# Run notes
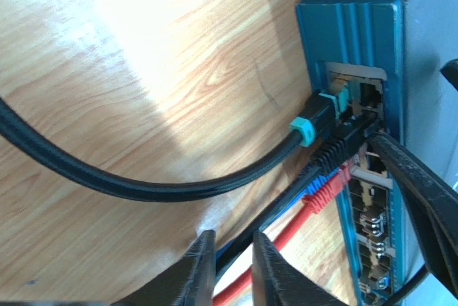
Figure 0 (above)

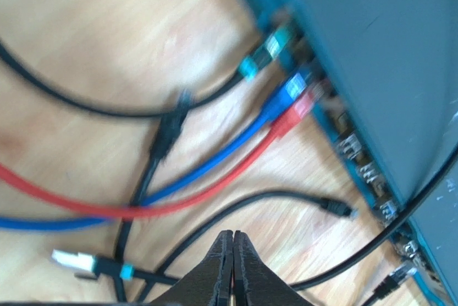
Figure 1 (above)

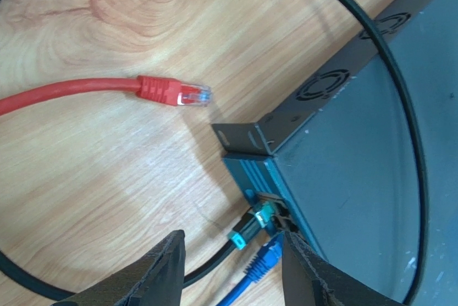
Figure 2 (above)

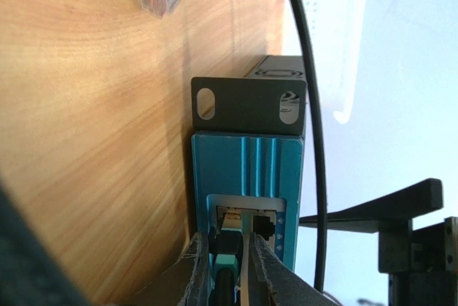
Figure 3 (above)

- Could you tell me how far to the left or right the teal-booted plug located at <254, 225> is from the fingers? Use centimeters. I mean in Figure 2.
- Estimate: 1.2 cm right.
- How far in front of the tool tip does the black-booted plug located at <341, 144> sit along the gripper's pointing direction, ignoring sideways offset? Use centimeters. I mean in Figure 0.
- Estimated 3.4 cm.
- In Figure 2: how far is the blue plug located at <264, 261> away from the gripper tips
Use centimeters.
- 8.8 cm.
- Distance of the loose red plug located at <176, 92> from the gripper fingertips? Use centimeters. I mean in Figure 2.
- Something like 8.8 cm.
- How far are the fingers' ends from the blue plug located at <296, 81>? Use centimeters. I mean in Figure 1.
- Close to 11.5 cm.
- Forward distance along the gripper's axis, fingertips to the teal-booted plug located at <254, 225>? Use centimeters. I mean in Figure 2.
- Roughly 4.7 cm ahead of the tips.
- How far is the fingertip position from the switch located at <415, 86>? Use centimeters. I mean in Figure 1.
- The switch located at <415, 86> is 16.9 cm away.
